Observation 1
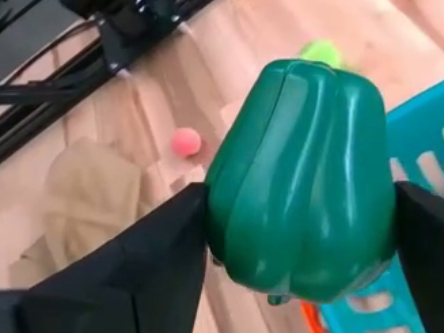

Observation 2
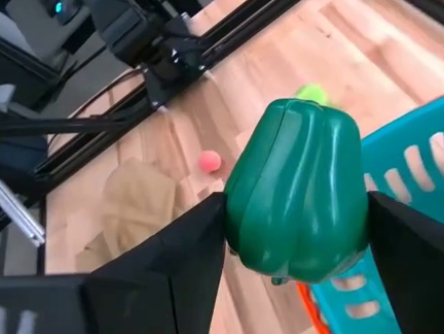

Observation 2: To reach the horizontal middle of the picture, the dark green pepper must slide left.
